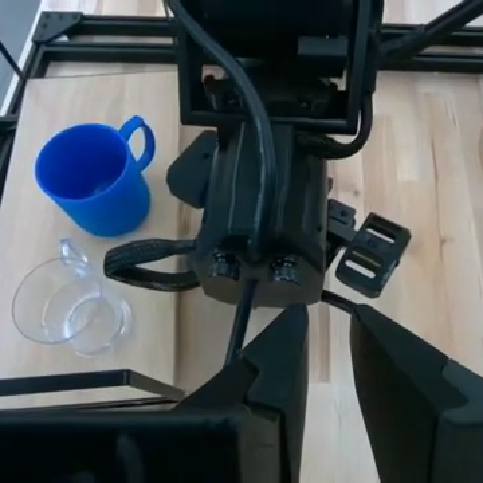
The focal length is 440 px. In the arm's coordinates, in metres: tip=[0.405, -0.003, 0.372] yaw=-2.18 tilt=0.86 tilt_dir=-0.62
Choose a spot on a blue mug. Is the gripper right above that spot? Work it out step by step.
Blue mug: pixel (98, 175)
Where the gripper would land: (296, 445)
Error right in the picture ~ -0.216 m
Error up in the picture ~ 0.259 m
Picture right, in the arm's axes = (cos(yaw), sin(yaw)) = (cos(-2.18), sin(-2.18)) = (-0.572, -0.820)
Picture up, in the arm's axes = (-sin(yaw), cos(yaw)) = (0.820, -0.572)
Move = error right * picture right + error up * picture up = -0.216 * (-0.572, -0.820) + 0.259 * (0.820, -0.572) = (0.336, 0.029) m
Goal = tip + move = (0.405, -0.003) + (0.336, 0.029) = (0.741, 0.026) m
Length of the move = sqrt(0.336**2 + 0.029**2) = 0.337 m
Lined up (within 0.02 m)? 0.337 >= 0.02, so no
